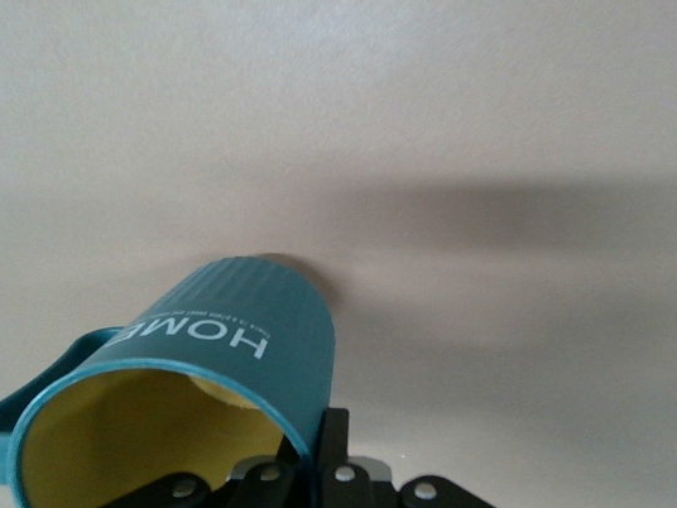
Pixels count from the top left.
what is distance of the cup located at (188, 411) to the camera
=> The depth is 19.9cm.
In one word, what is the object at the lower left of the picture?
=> Mug
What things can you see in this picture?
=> A blue mug with a yellow inside, black gripper parts with screws, and a plain pale surface with shadows on it.
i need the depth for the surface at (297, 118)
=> About 21.0cm from the camera.
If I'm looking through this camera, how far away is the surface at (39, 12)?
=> Its depth is about 21.3cm.
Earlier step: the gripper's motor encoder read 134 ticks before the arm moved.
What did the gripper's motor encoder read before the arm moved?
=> The gripper's motor encoder read 134 ticks before the arm moved.
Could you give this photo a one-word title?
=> Grasped
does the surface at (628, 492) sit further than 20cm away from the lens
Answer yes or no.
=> yes
